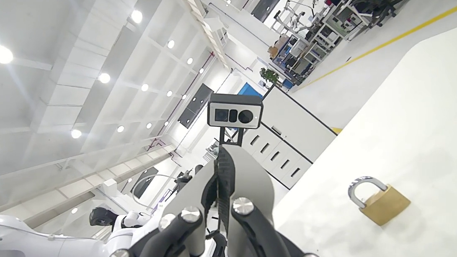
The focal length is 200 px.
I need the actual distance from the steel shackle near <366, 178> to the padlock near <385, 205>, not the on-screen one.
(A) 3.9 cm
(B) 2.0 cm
A
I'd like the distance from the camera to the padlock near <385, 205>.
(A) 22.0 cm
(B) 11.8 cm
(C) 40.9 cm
A
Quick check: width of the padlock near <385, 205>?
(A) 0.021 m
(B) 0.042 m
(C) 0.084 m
B
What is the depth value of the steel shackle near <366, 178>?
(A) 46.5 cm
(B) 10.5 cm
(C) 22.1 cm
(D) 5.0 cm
C
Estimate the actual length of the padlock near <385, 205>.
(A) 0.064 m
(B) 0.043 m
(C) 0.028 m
A
